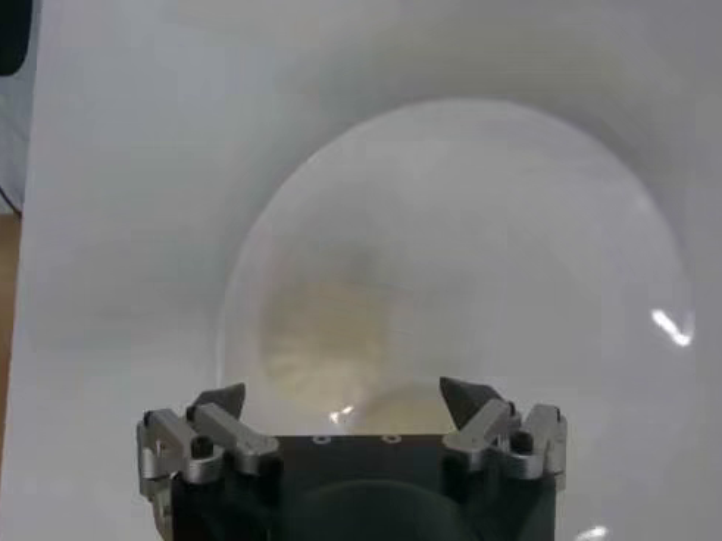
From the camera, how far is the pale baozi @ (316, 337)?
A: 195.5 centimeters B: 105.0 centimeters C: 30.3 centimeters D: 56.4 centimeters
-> C
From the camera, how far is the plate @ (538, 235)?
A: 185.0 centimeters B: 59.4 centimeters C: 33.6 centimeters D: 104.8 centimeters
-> C
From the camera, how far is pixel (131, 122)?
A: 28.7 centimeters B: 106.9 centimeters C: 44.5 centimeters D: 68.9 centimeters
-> A
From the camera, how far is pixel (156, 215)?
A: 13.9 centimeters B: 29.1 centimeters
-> B
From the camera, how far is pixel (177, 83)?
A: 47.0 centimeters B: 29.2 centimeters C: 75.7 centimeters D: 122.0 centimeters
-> B
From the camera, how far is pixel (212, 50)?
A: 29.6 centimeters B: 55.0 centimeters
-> A
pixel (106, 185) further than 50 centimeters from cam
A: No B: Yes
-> A
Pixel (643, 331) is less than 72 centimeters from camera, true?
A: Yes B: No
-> A
